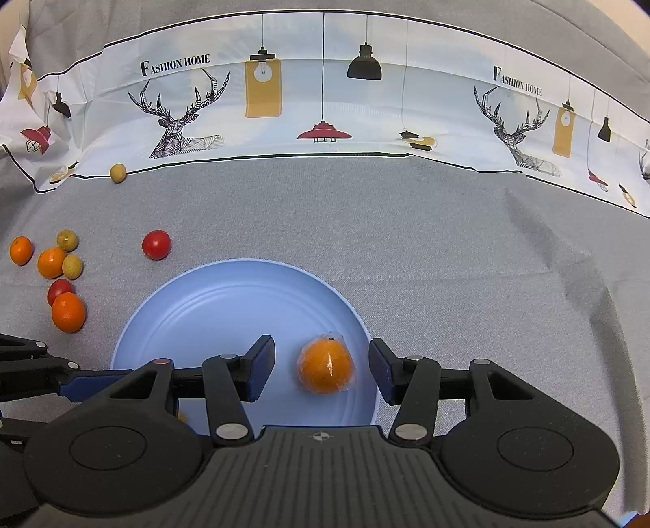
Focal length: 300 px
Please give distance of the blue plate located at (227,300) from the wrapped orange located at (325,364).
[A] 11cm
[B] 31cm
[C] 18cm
[A] 11cm
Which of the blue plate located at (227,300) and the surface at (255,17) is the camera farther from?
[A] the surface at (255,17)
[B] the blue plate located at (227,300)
[A] the surface at (255,17)
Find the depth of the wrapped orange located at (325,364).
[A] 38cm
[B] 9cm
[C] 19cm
[C] 19cm
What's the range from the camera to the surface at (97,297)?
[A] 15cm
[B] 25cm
[B] 25cm
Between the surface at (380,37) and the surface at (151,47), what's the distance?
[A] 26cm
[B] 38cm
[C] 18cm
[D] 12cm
[B] 38cm
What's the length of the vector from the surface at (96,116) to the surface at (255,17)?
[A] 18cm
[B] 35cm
[B] 35cm
